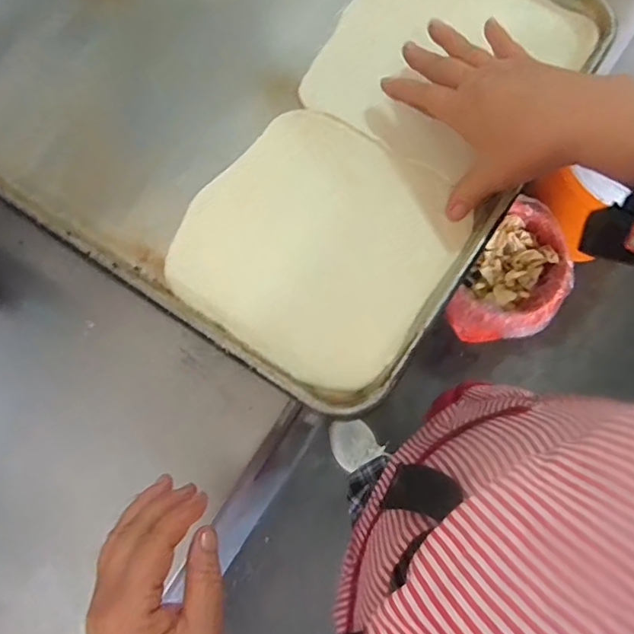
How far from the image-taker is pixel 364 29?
43.1cm

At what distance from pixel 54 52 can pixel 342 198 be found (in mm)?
285

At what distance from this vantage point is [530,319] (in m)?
1.050

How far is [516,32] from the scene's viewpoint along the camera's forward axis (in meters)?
0.432

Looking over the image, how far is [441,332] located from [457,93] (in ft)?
3.217

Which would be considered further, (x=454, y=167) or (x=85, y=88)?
(x=85, y=88)

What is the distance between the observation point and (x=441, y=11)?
427 millimetres

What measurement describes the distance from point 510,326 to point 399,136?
0.747m

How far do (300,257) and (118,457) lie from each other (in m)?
0.290

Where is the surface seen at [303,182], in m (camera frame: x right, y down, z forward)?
(-0.010, -0.105, 0.407)

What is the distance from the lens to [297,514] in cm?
126.3

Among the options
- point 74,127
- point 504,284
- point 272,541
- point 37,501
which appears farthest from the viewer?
point 272,541

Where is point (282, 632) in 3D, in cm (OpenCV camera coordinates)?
(-7.4, 69.9, 120.4)

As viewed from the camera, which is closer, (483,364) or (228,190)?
(228,190)

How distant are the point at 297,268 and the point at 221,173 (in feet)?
0.320

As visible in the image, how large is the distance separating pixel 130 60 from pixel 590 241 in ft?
1.313

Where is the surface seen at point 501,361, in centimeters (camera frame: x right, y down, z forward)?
(45.8, 11.0, 128.9)

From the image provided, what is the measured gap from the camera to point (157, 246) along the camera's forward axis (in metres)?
0.408

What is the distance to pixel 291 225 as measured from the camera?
0.402 meters

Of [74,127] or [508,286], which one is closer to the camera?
[74,127]

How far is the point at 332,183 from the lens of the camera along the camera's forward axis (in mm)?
406

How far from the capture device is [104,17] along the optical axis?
18.22 inches

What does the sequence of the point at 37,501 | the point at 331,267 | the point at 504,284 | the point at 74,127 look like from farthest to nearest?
the point at 504,284 > the point at 37,501 > the point at 74,127 > the point at 331,267
